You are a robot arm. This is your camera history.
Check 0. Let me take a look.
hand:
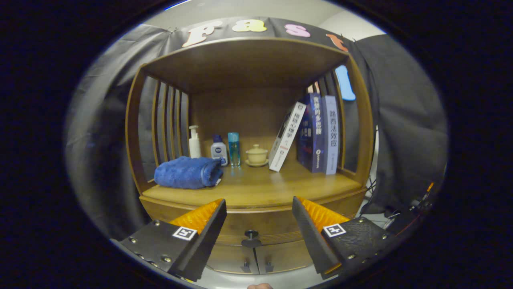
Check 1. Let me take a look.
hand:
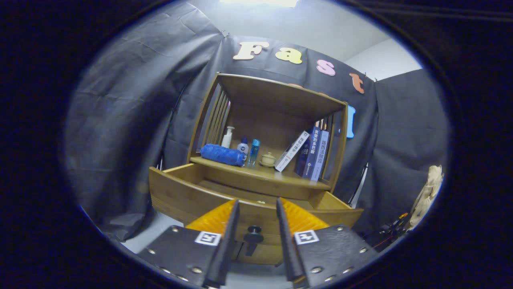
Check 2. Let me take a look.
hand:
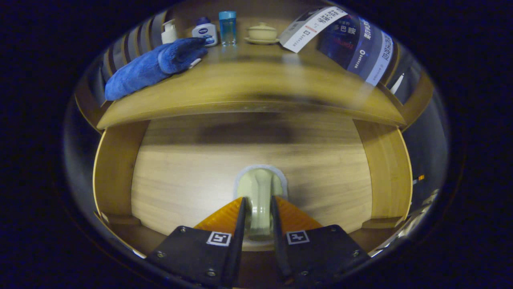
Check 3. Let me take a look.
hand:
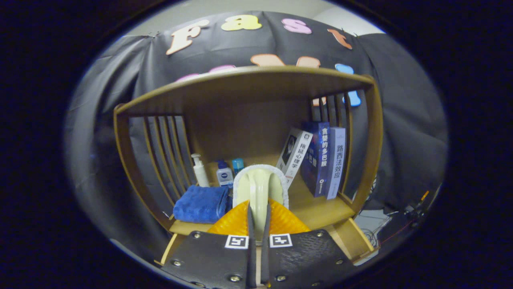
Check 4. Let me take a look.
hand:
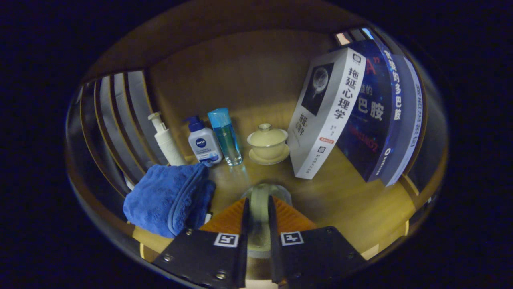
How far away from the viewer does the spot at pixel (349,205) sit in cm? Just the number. 14.4
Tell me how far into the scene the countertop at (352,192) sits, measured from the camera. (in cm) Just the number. 16.2
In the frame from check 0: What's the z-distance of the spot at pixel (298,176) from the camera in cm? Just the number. 35.2
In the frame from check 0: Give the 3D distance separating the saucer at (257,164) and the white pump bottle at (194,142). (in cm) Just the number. 25.2
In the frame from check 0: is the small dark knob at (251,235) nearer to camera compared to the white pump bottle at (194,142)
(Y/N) Y
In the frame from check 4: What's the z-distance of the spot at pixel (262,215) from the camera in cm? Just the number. 11.8
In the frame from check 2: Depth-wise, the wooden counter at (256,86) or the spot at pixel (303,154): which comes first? wooden counter at (256,86)
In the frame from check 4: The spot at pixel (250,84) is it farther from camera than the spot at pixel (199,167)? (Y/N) Y
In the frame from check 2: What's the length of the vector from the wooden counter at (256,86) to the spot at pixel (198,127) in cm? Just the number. 14.6
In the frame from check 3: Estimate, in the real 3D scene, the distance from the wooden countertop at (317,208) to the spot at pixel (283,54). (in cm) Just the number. 73.8
